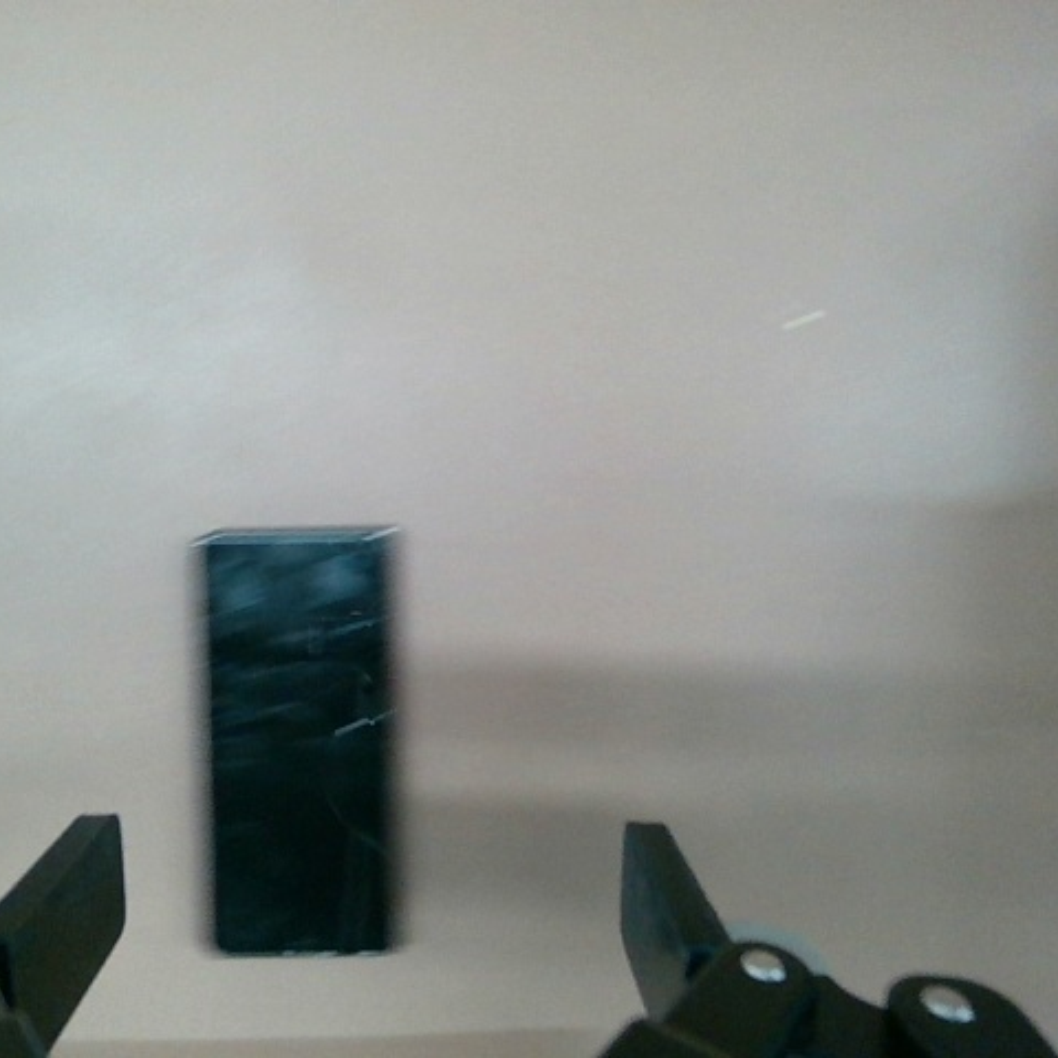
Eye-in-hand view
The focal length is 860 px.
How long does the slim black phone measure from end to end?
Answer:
6.4 in.
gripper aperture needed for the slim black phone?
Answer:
2.7 in.
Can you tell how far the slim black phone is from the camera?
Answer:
12.7 in.
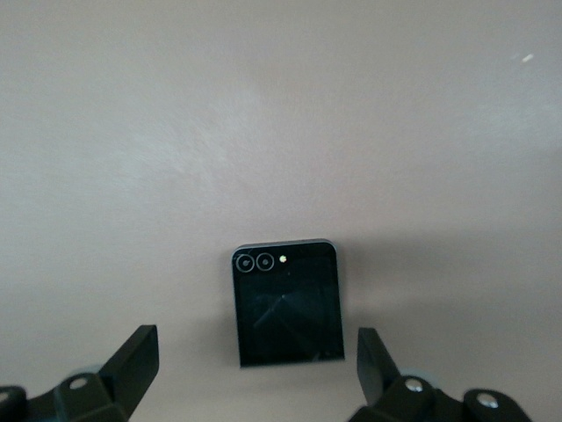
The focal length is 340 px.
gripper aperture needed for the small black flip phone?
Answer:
2.8 in.
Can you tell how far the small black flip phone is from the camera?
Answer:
9.0 in.
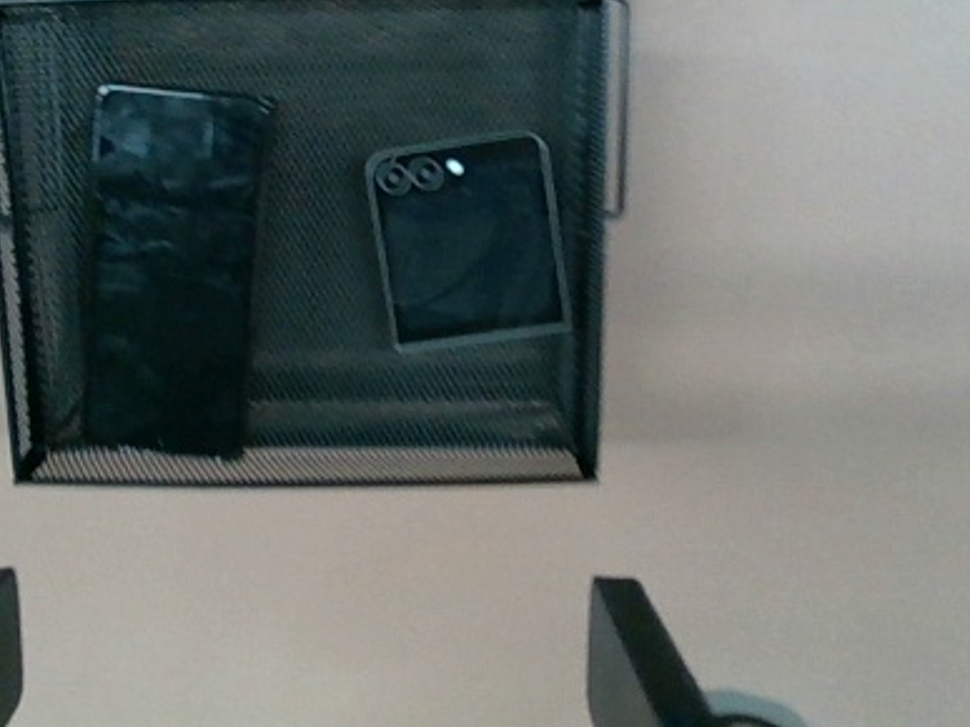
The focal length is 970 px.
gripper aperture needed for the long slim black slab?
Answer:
2.7 in.
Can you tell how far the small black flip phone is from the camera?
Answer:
15.3 in.
